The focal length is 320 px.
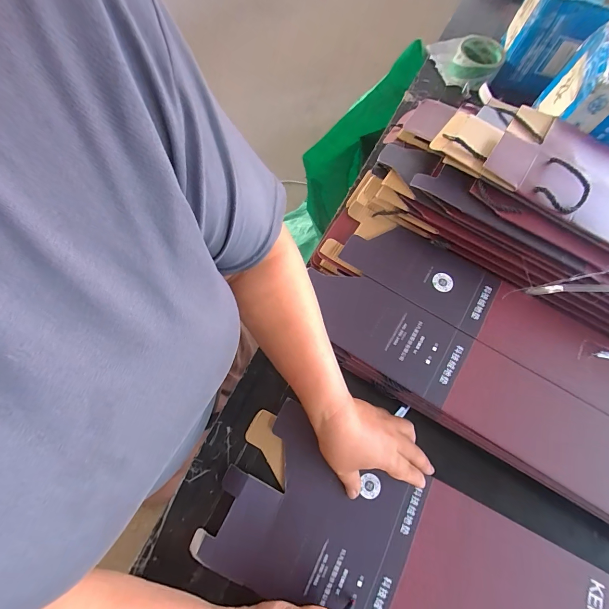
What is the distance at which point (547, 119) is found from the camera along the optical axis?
446mm

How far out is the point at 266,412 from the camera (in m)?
0.413

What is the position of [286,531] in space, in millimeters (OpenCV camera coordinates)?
(-21, 263, 372)

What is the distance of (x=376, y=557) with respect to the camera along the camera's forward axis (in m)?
0.363

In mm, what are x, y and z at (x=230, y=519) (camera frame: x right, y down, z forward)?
(-85, 246, 369)

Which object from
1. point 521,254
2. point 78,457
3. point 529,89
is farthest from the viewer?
point 529,89

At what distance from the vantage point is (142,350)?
0.608 feet

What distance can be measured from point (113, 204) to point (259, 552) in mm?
391

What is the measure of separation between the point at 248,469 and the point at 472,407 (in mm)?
276

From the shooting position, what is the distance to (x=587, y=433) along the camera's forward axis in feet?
1.211

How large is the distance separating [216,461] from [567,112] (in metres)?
0.698

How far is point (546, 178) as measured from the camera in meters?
0.389

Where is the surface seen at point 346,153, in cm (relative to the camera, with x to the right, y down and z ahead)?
(11.6, -41.8, 88.9)

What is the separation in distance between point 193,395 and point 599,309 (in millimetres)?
470

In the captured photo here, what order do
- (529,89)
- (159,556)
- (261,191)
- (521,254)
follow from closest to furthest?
(261,191) < (159,556) < (521,254) < (529,89)

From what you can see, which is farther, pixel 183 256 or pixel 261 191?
pixel 261 191

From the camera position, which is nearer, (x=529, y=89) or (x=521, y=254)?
(x=521, y=254)

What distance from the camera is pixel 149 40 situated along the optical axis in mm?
147

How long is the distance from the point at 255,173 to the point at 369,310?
0.218m

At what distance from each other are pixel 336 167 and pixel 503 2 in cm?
48.4

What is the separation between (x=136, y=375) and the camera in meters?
0.187

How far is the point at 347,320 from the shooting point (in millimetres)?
411
